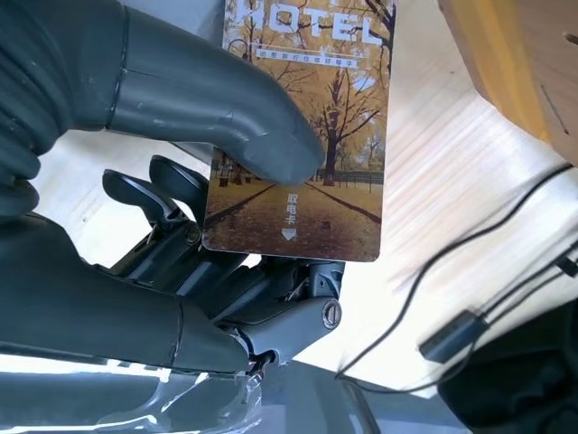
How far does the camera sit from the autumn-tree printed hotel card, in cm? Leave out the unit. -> 12.8
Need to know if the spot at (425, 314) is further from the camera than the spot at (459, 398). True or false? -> false
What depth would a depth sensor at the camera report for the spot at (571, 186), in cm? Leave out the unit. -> 32.1
